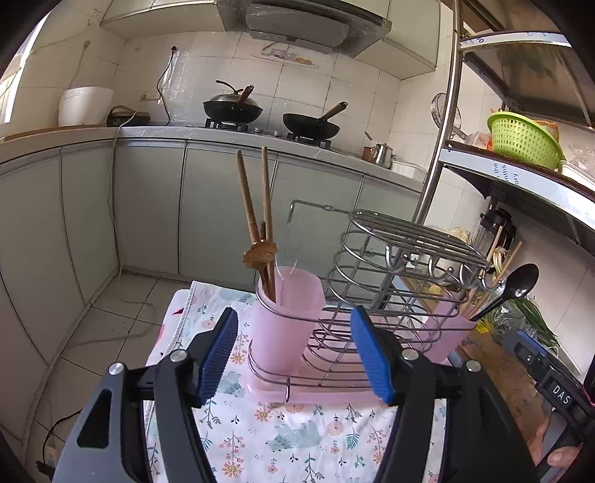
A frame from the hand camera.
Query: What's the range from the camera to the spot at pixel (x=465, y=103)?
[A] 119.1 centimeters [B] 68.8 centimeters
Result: B
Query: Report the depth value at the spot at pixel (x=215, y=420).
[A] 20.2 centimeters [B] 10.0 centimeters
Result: A
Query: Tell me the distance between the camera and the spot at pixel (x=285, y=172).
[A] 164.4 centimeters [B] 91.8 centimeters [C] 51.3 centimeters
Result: B
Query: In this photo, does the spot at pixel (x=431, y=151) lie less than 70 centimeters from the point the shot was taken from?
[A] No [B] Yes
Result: A
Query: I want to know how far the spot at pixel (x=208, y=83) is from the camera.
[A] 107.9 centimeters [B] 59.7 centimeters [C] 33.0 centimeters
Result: A
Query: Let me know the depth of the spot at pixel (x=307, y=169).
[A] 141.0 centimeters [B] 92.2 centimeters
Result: B
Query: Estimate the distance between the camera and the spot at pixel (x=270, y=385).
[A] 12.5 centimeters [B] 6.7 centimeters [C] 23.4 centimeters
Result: C
